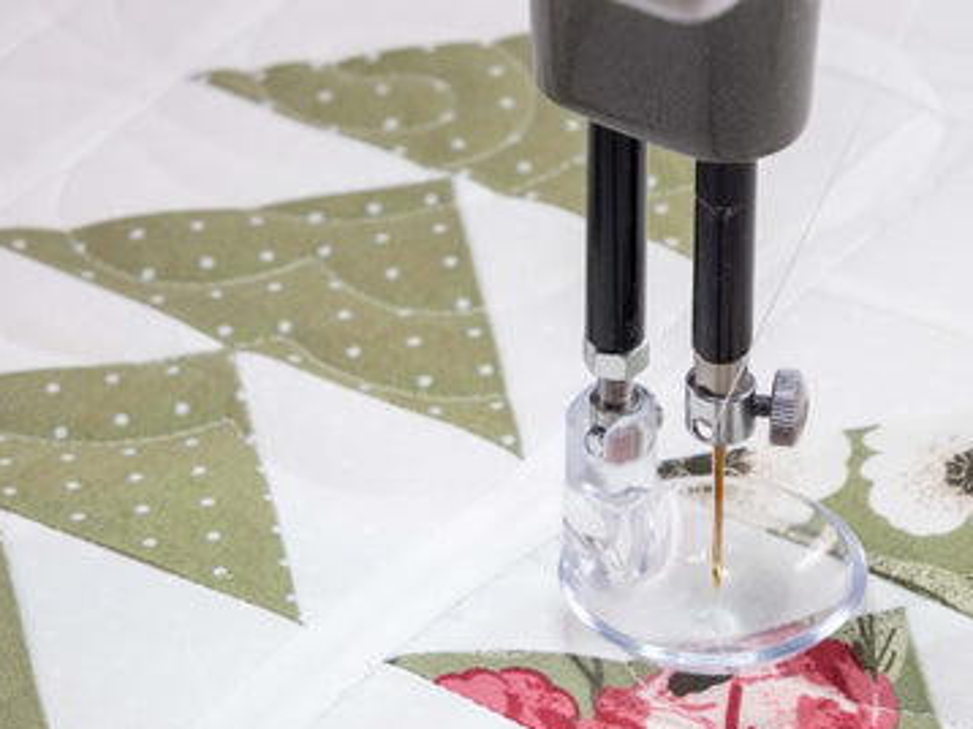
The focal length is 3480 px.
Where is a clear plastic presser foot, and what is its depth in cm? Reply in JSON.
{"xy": [675, 553], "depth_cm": 50.1}
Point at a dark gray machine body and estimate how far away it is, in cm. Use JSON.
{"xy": [686, 66], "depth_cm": 41.1}
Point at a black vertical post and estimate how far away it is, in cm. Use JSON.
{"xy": [615, 243], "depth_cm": 45.3}
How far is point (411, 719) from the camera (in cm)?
48.6
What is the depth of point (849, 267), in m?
0.561
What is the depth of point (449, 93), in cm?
61.4
